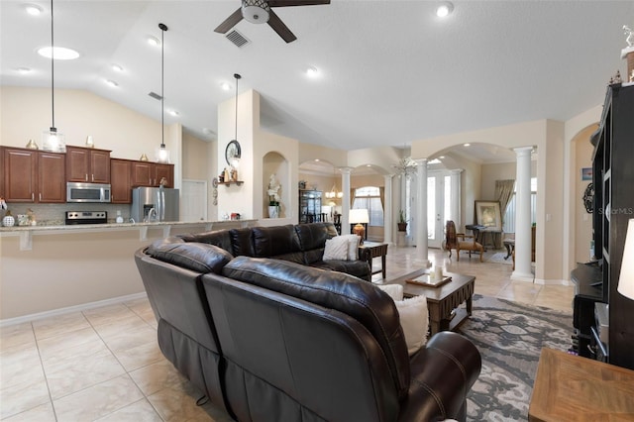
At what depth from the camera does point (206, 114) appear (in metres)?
5.99

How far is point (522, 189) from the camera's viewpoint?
4.91 meters

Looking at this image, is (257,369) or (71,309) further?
(71,309)

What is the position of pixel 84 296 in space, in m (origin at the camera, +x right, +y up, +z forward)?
(-2.82, -1.04, 3.46)

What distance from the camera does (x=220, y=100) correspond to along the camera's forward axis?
17.3 feet

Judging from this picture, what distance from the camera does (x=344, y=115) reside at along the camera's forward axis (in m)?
5.30

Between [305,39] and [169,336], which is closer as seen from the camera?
[169,336]

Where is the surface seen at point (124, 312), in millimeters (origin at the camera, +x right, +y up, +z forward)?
(-2296, -1210, 3393)

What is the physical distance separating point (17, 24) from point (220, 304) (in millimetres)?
4595

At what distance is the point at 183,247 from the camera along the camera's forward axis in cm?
178

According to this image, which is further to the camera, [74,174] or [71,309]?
[74,174]

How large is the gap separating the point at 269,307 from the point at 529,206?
17.7 ft

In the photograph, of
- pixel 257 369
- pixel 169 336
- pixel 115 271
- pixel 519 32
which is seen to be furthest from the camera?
pixel 115 271

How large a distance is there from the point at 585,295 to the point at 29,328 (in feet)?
16.0

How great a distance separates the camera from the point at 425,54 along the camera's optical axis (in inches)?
135

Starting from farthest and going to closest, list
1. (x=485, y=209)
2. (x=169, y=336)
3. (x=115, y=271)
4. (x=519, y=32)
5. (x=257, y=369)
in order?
(x=485, y=209)
(x=115, y=271)
(x=519, y=32)
(x=169, y=336)
(x=257, y=369)

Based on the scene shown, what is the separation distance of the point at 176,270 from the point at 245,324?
1.86 feet

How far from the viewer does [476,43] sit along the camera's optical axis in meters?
3.12

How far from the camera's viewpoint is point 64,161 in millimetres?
5445

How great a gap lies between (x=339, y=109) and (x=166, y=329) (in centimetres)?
429

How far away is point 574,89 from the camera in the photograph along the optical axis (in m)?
3.70

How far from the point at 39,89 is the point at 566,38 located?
27.2ft

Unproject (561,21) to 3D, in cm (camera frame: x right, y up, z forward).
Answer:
(234, 182, 273)
